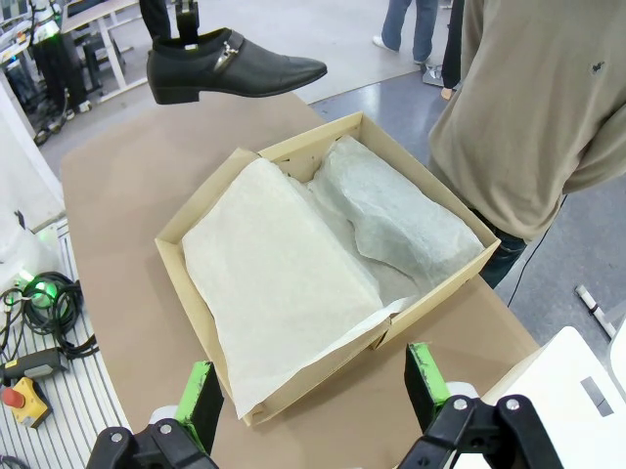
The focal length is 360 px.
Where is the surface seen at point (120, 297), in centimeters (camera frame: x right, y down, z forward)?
(-32.8, 9.1, 56.4)

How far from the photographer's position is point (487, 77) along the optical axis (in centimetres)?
41.6

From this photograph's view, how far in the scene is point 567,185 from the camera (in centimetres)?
41.5

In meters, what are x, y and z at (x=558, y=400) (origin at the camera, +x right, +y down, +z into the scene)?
(0.290, 0.179, 0.312)

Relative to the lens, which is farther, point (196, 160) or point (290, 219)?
point (196, 160)

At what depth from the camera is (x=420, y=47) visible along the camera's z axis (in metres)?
2.09

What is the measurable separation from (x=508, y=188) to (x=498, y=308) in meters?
0.18

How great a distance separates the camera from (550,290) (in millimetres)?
1273

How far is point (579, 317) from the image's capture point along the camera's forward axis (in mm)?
1185

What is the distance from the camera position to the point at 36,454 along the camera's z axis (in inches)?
18.77

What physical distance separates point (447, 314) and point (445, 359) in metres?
0.07

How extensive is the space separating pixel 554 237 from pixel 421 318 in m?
1.35

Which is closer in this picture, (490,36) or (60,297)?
(490,36)

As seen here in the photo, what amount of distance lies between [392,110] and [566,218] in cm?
115.0

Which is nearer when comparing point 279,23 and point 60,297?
point 60,297

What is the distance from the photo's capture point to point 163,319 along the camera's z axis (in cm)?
53.5

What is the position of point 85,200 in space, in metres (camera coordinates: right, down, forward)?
(-0.514, -0.104, 0.712)

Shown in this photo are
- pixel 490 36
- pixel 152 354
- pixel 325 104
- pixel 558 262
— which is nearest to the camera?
pixel 490 36

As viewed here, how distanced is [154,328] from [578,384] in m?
0.61

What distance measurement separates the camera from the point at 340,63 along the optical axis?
7.372 ft

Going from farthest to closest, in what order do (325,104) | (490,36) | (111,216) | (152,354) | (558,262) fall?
(325,104)
(558,262)
(111,216)
(152,354)
(490,36)

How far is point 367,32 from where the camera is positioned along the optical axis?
8.067 ft

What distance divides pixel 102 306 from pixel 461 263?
0.59m
